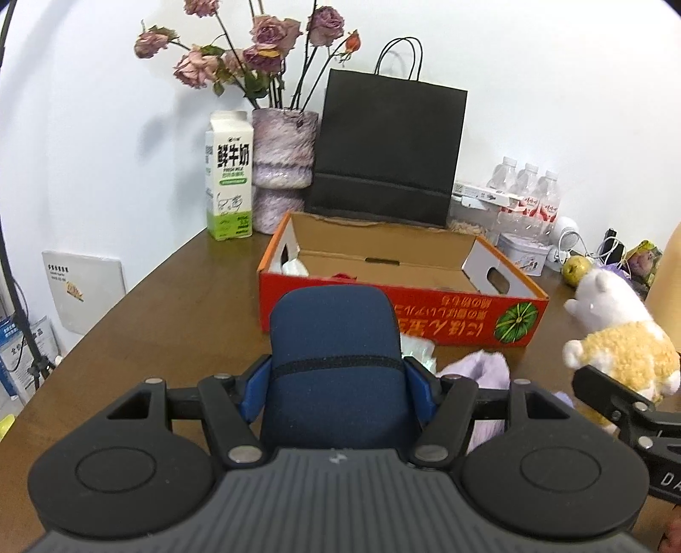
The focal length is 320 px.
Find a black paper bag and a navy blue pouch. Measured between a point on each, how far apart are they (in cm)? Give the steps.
Black paper bag: pixel (387, 149), depth: about 52.0 cm
Navy blue pouch: pixel (334, 340), depth: about 13.5 cm
Gap across the image: about 27.7 cm
Depth gap = 52.0 - 13.5 = 38.5 cm
Distance = sqrt(gap across the image^2 + depth gap^2) = sqrt(27.7^2 + 38.5^2) = 47.4 cm
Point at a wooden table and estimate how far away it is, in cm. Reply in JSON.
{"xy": [170, 314], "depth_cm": 32.9}
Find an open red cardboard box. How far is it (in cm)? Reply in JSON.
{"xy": [447, 312], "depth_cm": 31.3}
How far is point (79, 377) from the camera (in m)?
0.214
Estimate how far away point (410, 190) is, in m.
0.547
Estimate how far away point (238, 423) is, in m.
0.072
